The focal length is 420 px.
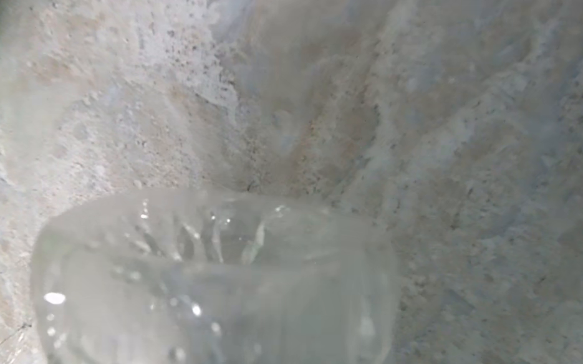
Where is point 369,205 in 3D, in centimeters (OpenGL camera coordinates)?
(2.0, -0.7, -12.5)

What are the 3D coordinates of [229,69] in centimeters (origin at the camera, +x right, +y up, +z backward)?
(-1.9, 3.0, -12.5)

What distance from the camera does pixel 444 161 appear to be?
125 mm

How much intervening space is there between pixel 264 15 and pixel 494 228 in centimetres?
8.2

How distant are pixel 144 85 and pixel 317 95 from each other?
2.02 inches

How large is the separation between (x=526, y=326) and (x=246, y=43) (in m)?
0.104

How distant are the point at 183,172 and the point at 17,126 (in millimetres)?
59

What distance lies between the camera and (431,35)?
0.125 m

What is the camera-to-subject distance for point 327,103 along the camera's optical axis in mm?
125

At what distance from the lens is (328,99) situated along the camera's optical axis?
0.411 feet

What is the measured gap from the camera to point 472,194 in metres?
0.125

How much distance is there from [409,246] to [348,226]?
0.055 feet

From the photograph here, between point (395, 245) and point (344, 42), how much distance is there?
0.178 feet

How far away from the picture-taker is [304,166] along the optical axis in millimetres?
125

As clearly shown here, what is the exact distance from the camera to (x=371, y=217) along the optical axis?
0.125 metres

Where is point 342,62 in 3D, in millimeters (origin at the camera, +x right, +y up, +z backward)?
(12, 30, -125)

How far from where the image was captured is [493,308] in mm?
125

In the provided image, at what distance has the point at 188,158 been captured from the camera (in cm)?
12.5
